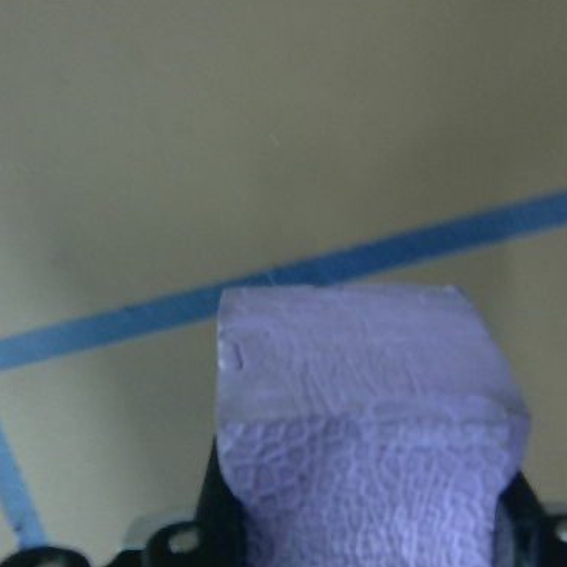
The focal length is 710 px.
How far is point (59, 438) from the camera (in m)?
0.22
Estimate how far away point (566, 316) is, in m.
0.21
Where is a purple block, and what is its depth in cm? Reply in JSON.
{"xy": [375, 419], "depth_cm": 12.6}
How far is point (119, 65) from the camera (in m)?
0.20
